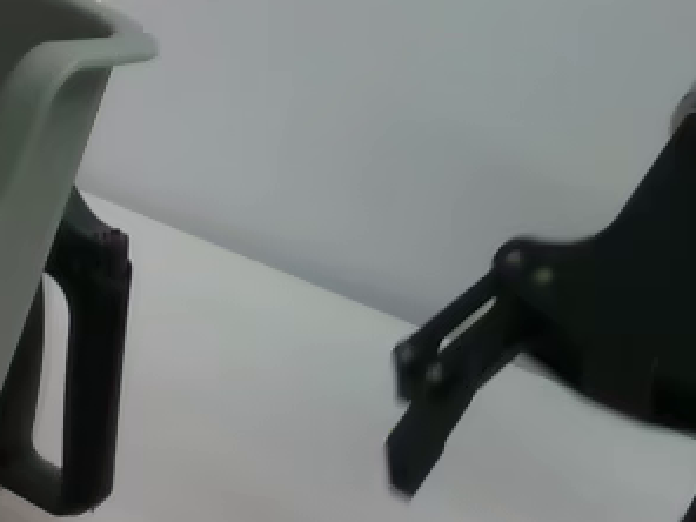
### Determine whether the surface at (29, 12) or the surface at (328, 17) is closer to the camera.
the surface at (29, 12)

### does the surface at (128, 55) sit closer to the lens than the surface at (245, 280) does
yes

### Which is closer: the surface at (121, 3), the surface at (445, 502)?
the surface at (445, 502)

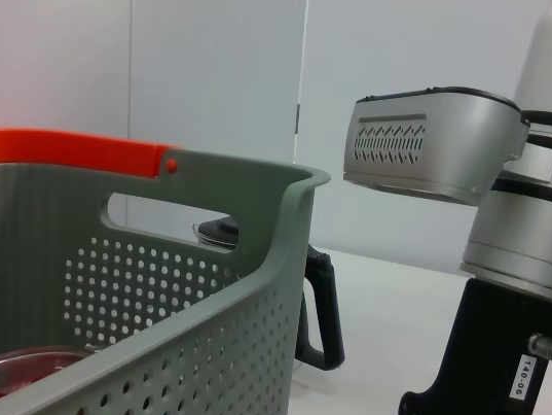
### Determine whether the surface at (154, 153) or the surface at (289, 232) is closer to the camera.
the surface at (289, 232)

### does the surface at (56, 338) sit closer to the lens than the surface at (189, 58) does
yes

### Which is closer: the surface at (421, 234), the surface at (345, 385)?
the surface at (345, 385)

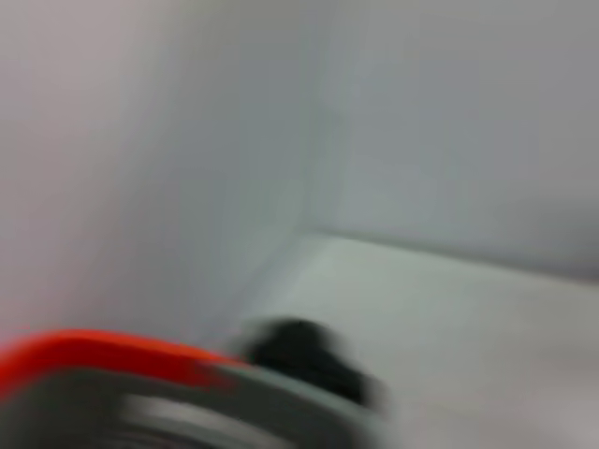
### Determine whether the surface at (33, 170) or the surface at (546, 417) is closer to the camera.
the surface at (33, 170)

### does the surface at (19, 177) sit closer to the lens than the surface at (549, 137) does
yes

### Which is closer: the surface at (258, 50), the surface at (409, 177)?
the surface at (258, 50)

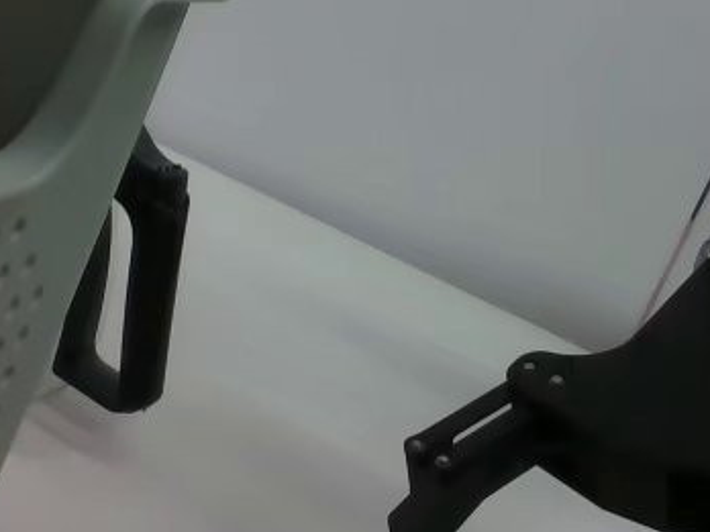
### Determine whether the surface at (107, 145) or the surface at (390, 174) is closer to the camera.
the surface at (107, 145)

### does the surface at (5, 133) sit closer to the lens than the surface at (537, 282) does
yes

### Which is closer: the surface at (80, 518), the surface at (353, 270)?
the surface at (80, 518)

